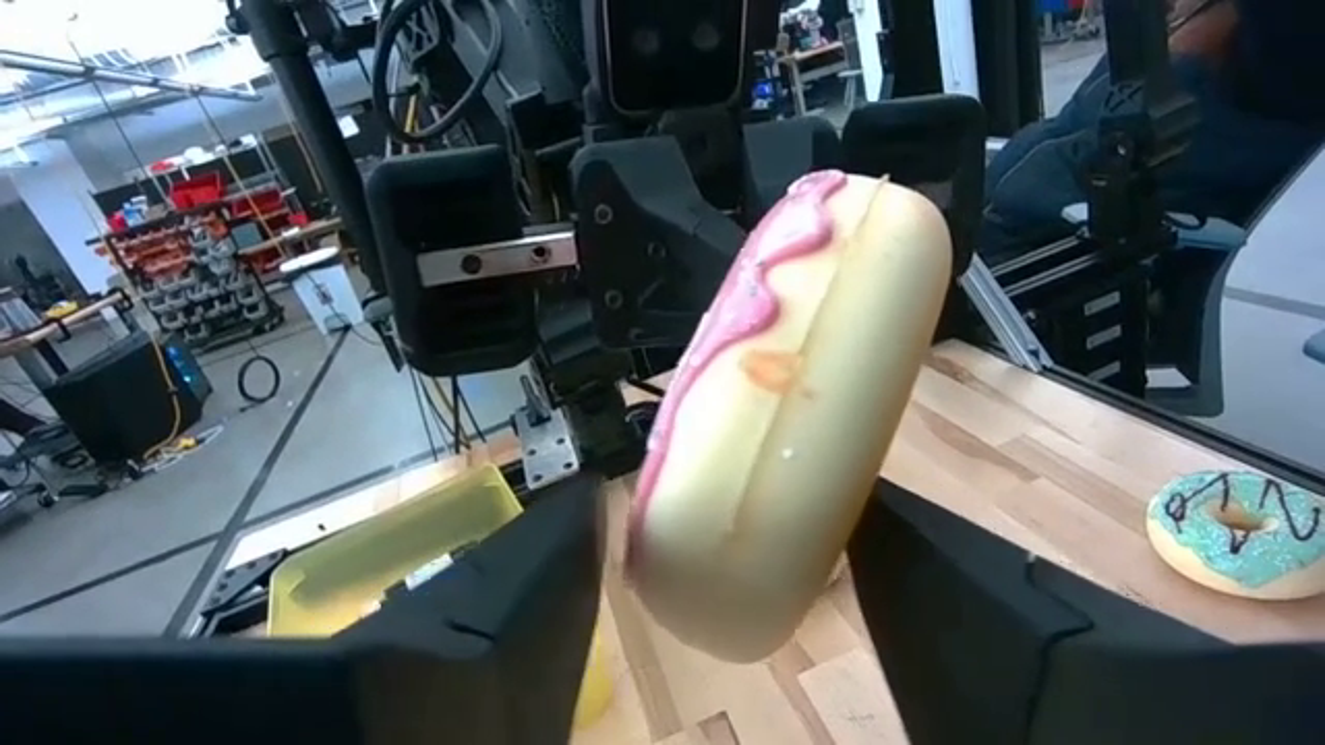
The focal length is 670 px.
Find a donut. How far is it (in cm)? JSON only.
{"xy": [798, 369], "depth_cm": 8.0}
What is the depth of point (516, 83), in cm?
36.5
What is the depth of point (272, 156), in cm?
471.7
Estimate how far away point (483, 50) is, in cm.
37.8
